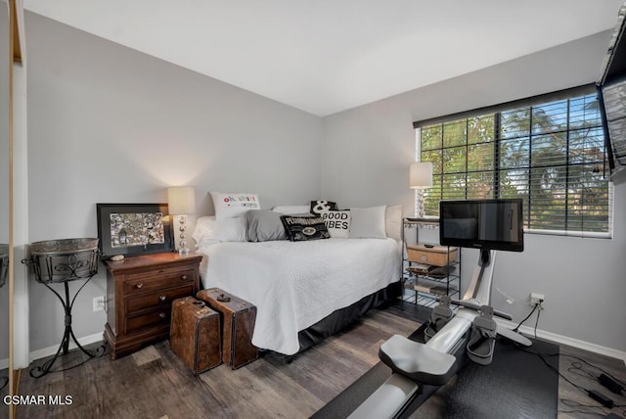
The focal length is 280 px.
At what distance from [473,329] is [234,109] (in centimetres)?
317

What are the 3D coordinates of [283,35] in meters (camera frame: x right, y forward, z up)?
(-0.25, 2.28, 1.43)

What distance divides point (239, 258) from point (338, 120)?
2765mm

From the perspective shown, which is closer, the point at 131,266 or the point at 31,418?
the point at 31,418

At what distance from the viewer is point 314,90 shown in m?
3.37

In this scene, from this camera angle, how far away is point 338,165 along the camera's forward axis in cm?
414

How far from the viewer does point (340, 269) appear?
2.29m

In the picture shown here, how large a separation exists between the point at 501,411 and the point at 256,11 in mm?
2880

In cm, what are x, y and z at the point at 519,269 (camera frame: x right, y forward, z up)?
(191, 255, -55)

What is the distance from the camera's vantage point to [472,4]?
1.92 metres

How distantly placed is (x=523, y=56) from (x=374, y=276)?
2.47 m

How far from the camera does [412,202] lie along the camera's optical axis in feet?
10.9

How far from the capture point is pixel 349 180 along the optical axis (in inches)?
158

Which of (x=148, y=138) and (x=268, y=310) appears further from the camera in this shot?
(x=148, y=138)

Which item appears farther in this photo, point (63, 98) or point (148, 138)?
point (148, 138)

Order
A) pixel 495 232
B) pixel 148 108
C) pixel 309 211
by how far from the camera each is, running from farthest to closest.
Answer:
pixel 309 211 > pixel 148 108 > pixel 495 232

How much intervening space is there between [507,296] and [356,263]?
147cm

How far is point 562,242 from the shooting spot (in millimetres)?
2350

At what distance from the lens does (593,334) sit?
221 centimetres

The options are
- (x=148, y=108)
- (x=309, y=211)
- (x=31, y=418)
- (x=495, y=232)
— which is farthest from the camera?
(x=309, y=211)

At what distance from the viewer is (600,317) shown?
219 cm

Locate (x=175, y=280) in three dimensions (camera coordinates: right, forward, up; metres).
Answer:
(-1.14, 2.29, -0.59)

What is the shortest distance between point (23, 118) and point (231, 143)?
170 centimetres
